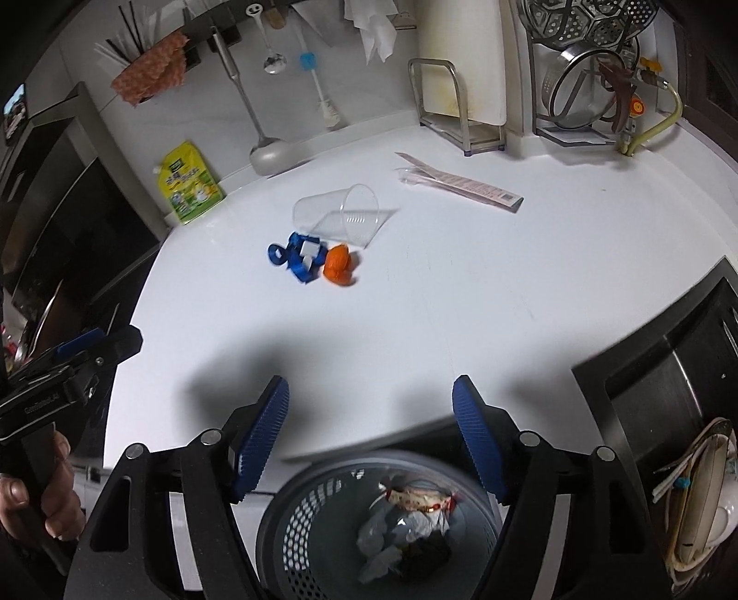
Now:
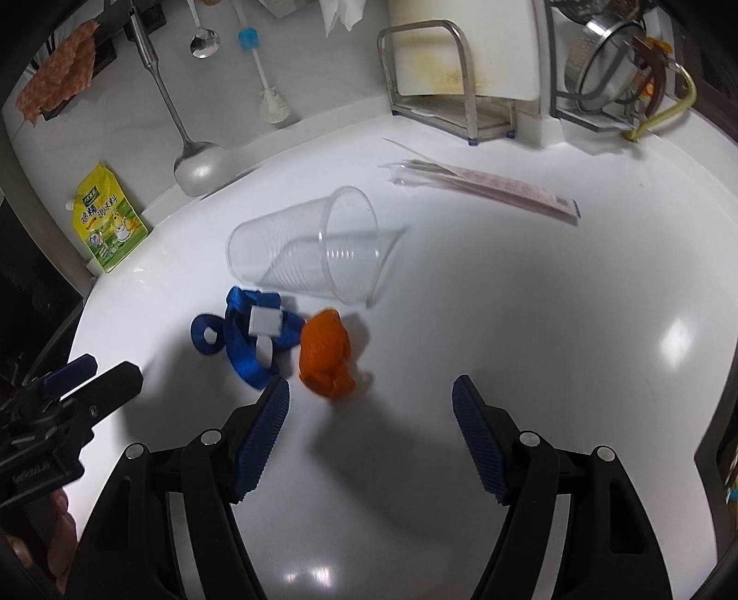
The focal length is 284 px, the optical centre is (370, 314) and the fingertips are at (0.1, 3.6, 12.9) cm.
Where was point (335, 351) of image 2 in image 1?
[342, 262]
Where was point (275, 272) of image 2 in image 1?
[319, 226]
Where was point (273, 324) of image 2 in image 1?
[314, 251]
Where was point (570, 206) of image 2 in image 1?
[512, 201]
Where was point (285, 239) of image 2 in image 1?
[327, 210]
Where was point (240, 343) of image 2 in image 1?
[295, 257]
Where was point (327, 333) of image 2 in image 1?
[340, 255]
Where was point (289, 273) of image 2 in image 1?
[327, 228]
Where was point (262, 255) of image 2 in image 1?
[313, 217]
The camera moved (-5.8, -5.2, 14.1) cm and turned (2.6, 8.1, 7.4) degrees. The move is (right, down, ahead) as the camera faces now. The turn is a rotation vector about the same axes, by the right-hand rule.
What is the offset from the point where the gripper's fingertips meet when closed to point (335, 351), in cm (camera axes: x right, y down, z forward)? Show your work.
Same point in image 1: (342, 262)
Lens distortion: small
With the camera's turn undone = (342, 262) rotated by (-2.6, -8.1, -7.4) degrees = (295, 281)
Shift in y = 281 − 351 = -70 px
Pixels from centre = 281 − 314 = -33 px
Depth = (focal length × move down − pixels from centre × move ahead) / shift = (284 × (-5.2) − (-33) × 14.1) / (-70) = (-1476.8 − (-465.3)) / (-70) = -1011.5 / (-70) = 14.4 cm
Right of the camera = (x − centre x) × depth / focal length = (335 − 370) × 14.4 / 284 = -1.8 cm
Down from the camera = (y − centre y) × depth / focal length = (351 − 314) × 14.4 / 284 = 1.9 cm
From the fingertips = (right, down, depth) − fingertips = (-1.8, 1.9, 14.4) − (0.1, 3.6, 12.9) = (-1.9, -1.7, 1.5) cm
Would closing now pinch that exact spot? no
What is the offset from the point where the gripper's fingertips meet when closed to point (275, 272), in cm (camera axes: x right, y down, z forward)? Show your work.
Same point in image 1: (319, 226)
Lens distortion: too large to triangulate
Estimated depth ≈ 15.0 cm
Right of the camera ≈ -5.3 cm
Down from the camera ≈ -2.4 cm
From the fingertips = (right, down, depth) − fingertips = (-5.3, -2.4, 15.0) − (0.1, 3.6, 12.9) = (-5.4, -6.0, 2.1) cm
Would closing now pinch that exact spot? no
